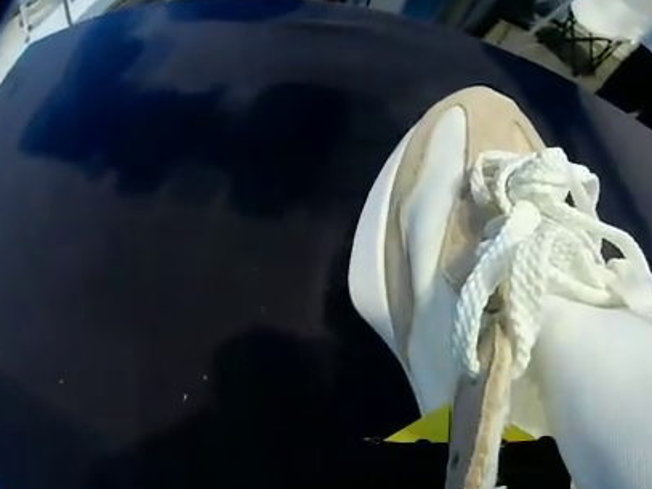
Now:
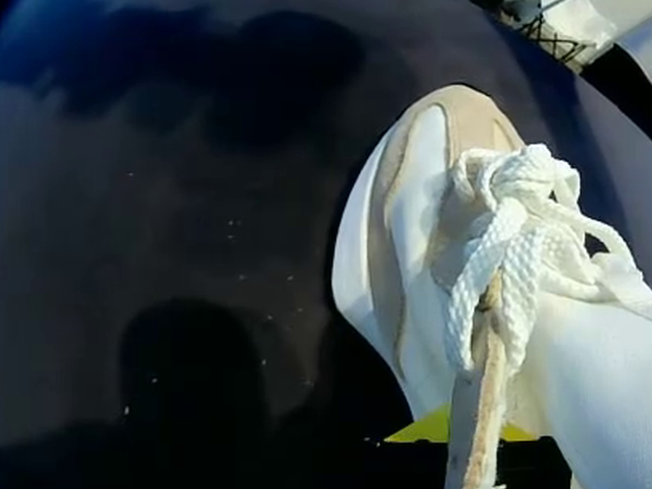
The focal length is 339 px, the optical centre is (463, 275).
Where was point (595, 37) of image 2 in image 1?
[628, 33]
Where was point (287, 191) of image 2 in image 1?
[305, 245]
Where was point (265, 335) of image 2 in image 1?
[292, 349]
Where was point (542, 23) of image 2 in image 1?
[574, 22]
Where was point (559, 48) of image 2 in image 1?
[596, 47]
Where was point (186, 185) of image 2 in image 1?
[232, 244]
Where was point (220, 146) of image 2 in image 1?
[253, 213]
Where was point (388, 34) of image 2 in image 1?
[385, 90]
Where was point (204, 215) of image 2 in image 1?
[247, 266]
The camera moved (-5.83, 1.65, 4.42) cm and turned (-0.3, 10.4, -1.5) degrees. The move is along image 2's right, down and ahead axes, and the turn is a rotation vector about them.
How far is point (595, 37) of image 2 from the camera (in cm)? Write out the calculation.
Same point in image 1: (628, 33)
Lens distortion: too large to triangulate
Depth ≈ 179.6 cm
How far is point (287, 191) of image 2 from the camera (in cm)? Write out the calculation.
Same point in image 1: (305, 245)
Lens distortion: too large to triangulate
Depth ≈ 15.0 cm
